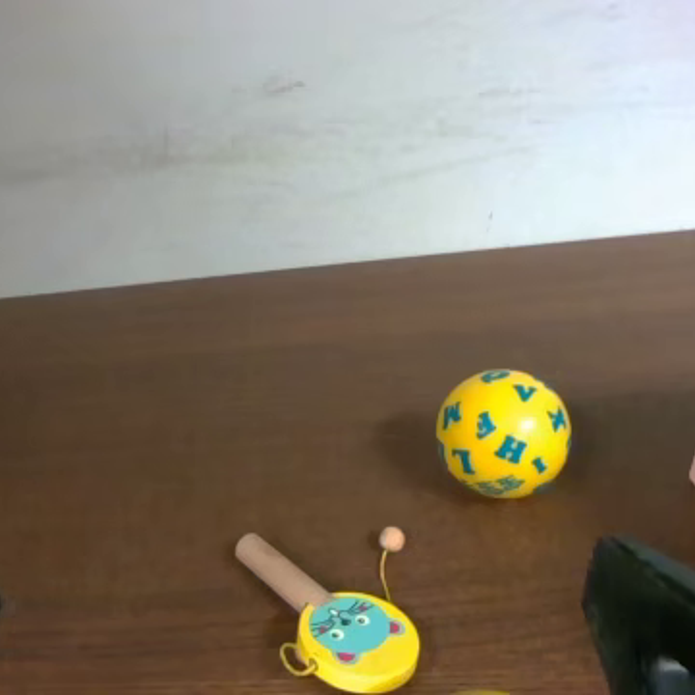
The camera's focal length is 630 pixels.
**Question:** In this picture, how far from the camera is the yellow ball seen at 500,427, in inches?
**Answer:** Roughly 12.4 in

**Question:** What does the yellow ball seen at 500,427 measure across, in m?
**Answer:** Roughly 0.067 m

